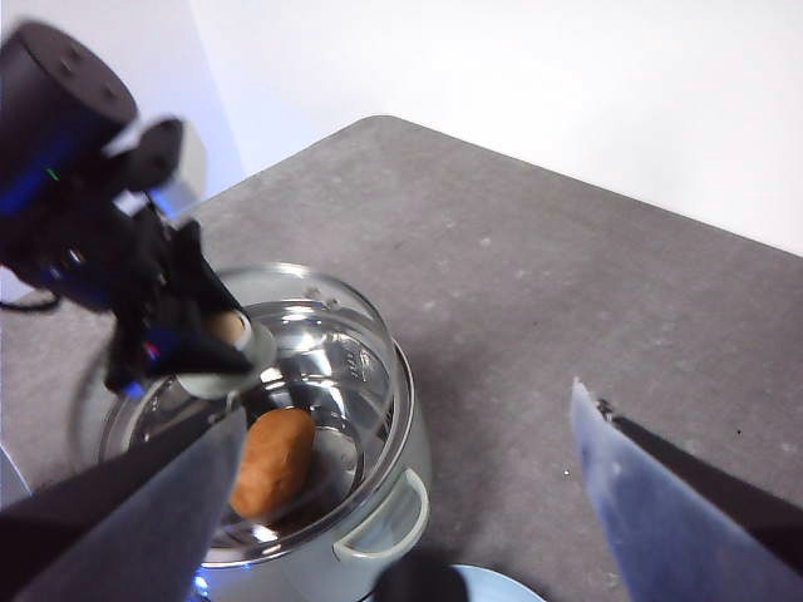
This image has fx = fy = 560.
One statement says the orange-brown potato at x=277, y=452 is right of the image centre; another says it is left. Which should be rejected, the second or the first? the first
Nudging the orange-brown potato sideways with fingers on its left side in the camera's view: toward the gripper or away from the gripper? toward the gripper
